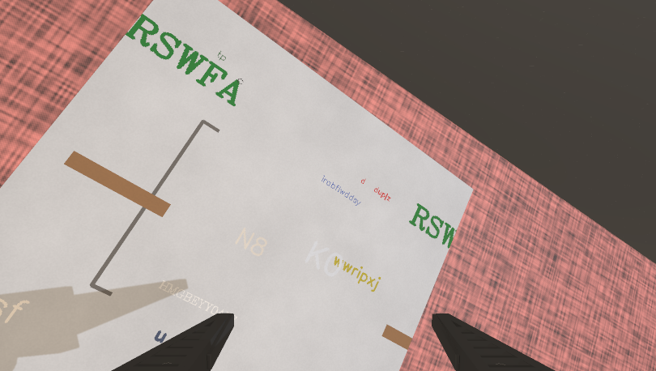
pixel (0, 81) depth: 16 cm
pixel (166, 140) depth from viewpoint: 18 cm
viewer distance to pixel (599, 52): 55 cm
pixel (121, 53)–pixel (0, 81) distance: 5 cm
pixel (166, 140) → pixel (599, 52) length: 62 cm
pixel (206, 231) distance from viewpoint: 18 cm
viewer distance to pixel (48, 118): 16 cm
